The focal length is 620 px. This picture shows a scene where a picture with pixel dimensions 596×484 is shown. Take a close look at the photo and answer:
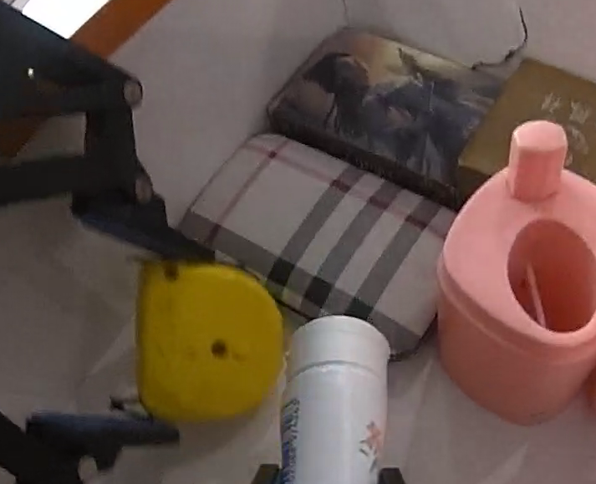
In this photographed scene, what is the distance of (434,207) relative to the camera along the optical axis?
0.214m

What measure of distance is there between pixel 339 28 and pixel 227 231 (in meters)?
0.100

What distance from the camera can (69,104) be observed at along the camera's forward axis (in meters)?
0.149

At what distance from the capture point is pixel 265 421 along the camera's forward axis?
21.1 cm

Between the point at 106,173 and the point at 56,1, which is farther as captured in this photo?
the point at 56,1

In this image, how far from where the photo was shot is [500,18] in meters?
0.204

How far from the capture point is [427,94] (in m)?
0.229

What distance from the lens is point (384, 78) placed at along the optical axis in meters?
0.237

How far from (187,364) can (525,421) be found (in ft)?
0.358

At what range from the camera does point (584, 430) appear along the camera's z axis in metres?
0.182

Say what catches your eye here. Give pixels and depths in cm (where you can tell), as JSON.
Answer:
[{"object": "white tube", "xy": [333, 406], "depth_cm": 12.6}, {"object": "tape measure", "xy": [208, 348]}, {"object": "dark picture box", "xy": [384, 99], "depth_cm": 23.3}, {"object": "pink holder", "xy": [542, 307]}, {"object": "gold box", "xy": [577, 124]}]

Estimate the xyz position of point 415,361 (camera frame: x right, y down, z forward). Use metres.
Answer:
(0.040, 0.040, 0.207)

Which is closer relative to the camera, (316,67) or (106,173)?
(106,173)

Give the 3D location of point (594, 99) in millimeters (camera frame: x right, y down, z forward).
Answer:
(100, -52, 194)

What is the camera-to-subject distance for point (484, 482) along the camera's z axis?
181 mm

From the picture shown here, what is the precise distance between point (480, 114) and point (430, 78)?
1.05 inches

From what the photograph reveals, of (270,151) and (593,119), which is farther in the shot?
(270,151)

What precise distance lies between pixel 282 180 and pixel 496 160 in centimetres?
7.6
